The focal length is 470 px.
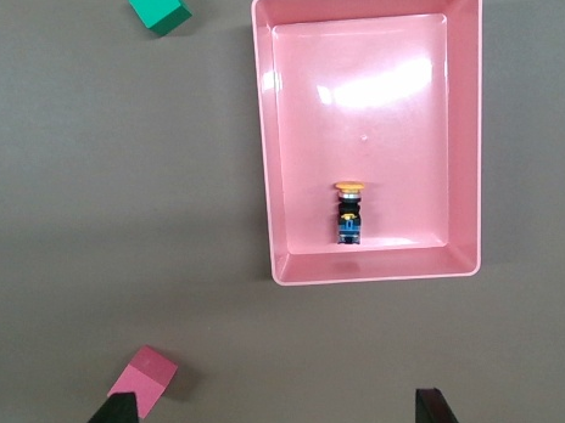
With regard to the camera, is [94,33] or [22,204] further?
[22,204]

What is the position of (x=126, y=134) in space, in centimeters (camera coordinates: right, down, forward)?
(-20.5, -10.1, 63.5)

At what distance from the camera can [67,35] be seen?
618 mm

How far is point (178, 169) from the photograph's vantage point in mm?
638

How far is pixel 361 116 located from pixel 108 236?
379 millimetres

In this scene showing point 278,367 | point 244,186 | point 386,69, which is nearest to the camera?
point 386,69

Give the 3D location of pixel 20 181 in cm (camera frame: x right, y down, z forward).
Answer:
(-35.6, -4.0, 65.8)

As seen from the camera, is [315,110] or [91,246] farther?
[91,246]

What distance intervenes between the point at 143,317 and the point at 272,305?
0.614ft

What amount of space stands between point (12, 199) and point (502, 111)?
0.663m

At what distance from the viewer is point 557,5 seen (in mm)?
559

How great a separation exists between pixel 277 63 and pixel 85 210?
1.071ft

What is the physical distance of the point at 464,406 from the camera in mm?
664

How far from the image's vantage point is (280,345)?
67.1 cm

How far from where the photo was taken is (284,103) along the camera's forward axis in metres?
0.611

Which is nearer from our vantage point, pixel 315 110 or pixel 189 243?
pixel 315 110

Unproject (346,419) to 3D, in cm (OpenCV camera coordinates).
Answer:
(9.5, 31.0, 68.4)

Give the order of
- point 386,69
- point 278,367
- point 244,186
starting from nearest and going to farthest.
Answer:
point 386,69 → point 244,186 → point 278,367

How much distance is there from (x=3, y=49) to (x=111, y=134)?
171 millimetres

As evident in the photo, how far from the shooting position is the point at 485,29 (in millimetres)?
572

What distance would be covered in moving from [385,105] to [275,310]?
31.6 cm

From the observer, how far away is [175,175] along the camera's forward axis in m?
0.639

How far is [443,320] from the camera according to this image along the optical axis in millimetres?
644
